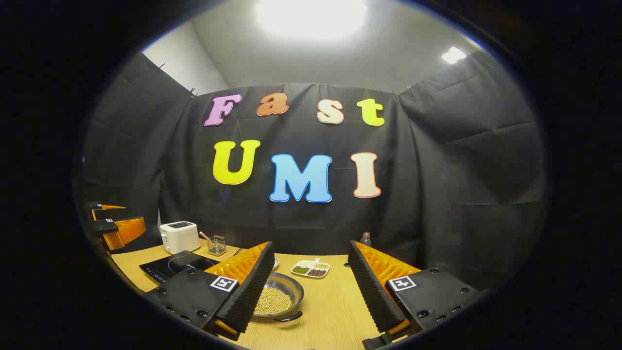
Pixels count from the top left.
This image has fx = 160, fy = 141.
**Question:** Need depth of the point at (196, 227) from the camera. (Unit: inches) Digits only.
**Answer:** 24.6

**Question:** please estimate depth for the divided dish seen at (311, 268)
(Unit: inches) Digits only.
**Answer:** 23.8

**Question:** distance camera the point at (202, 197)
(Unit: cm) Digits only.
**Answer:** 83.4

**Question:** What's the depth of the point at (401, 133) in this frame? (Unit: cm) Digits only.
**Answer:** 92.4

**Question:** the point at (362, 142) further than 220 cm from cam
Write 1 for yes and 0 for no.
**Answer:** 0

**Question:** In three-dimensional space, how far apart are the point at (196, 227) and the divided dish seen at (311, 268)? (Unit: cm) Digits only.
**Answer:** 63.8

